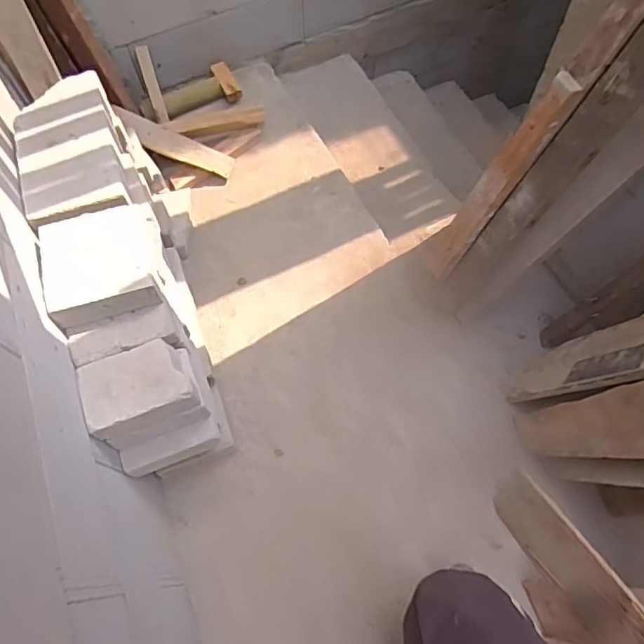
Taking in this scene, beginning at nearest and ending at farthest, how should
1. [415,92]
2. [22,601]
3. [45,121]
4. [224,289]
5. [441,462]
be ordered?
[22,601]
[45,121]
[441,462]
[224,289]
[415,92]

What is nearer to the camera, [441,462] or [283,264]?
[441,462]

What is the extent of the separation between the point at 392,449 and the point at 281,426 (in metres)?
0.297

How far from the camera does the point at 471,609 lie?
0.692 meters

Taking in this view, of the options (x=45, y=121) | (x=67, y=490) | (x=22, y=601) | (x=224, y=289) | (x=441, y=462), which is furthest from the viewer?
(x=224, y=289)

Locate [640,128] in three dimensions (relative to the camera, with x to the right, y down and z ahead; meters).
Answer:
(0.599, -0.365, 1.019)

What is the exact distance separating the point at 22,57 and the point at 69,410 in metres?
0.849

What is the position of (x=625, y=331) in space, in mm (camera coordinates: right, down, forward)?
(624, 19, 1113)

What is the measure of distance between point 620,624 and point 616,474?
0.442 m

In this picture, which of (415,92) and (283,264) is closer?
(283,264)

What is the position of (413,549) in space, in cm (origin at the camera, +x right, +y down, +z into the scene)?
(22.3, 55.5, 132.0)

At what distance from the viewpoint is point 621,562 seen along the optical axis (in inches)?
51.12

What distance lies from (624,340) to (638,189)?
0.301 meters

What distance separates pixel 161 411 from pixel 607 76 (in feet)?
3.124

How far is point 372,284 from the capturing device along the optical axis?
159.1 centimetres

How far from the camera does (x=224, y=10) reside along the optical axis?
1.716 meters

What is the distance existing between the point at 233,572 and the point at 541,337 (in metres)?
0.998

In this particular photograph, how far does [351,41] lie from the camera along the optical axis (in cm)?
208.7

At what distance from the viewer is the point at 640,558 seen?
4.118 feet

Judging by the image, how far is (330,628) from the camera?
1276 millimetres

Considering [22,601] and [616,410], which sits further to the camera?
[616,410]

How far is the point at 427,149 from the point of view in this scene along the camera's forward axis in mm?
2341

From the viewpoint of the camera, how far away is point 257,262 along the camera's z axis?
162.6cm
